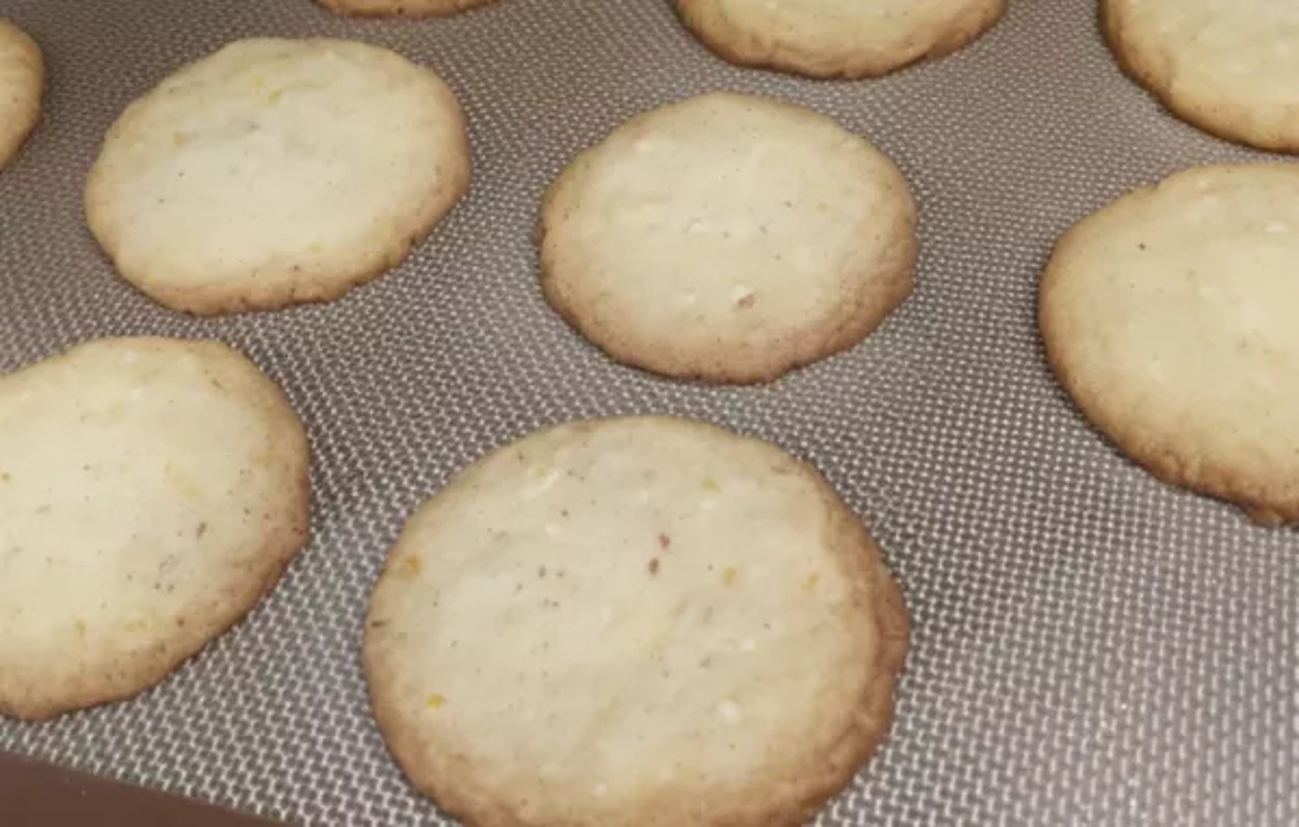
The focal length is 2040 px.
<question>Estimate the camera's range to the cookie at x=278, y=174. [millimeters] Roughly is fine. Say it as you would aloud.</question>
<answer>three hundred thirty-eight millimetres</answer>
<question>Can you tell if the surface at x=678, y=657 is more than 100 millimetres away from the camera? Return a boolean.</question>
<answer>true</answer>
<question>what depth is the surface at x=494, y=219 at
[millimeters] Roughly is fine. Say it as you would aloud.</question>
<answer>three hundred thirty-eight millimetres</answer>
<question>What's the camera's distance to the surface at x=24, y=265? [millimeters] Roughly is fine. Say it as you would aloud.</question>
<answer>three hundred thirty-five millimetres</answer>
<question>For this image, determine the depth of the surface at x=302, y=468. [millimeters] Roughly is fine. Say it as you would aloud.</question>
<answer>three hundred six millimetres</answer>
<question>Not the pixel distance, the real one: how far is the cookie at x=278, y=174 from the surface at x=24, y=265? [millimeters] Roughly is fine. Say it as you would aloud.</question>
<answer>forty-four millimetres</answer>
